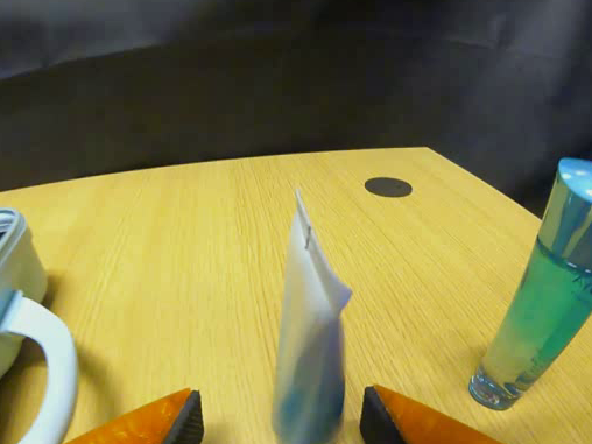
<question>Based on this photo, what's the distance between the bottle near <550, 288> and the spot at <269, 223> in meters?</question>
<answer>0.253 m</answer>
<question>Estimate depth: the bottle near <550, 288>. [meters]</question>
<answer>0.107 m</answer>
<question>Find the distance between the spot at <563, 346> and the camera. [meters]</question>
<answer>0.117 m</answer>
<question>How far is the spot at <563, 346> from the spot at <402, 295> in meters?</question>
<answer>0.130 m</answer>
